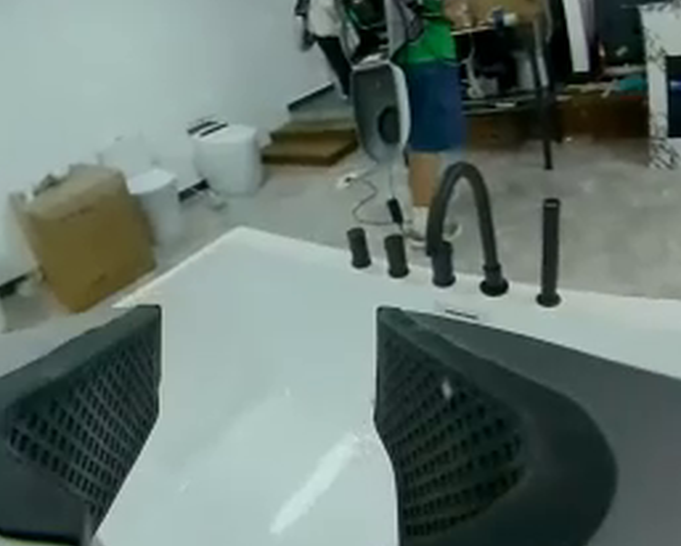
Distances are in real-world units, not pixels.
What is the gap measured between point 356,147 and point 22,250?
8.891 ft

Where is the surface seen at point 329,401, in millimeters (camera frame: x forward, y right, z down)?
(757, -15, 229)

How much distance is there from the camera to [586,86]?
7.641 feet

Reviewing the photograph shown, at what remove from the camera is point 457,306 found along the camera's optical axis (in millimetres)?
812

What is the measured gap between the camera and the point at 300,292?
0.94 metres

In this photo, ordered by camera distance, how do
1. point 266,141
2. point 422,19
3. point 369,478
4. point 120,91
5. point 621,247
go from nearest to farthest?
point 369,478
point 422,19
point 621,247
point 120,91
point 266,141

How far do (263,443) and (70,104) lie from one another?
106.02 inches

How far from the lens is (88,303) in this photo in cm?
203.1

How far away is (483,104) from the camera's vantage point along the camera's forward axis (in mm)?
2447

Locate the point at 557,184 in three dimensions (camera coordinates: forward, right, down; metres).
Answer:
(2.120, 1.198, -0.409)

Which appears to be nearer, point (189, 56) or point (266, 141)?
point (189, 56)

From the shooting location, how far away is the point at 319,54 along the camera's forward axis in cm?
412.2

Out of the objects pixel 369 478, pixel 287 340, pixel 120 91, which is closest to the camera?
pixel 369 478

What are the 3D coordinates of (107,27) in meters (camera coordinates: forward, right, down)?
(2.234, -1.724, -1.718)

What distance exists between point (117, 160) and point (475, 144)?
257.0 centimetres

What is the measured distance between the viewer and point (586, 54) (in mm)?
2275

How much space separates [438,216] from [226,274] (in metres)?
0.66

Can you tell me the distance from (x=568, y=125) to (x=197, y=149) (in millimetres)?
2747

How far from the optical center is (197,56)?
292.2cm

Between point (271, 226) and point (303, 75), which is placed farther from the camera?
point (303, 75)

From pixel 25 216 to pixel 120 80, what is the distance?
133.7cm

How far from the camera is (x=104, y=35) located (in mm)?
2238

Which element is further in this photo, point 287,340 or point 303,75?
point 303,75
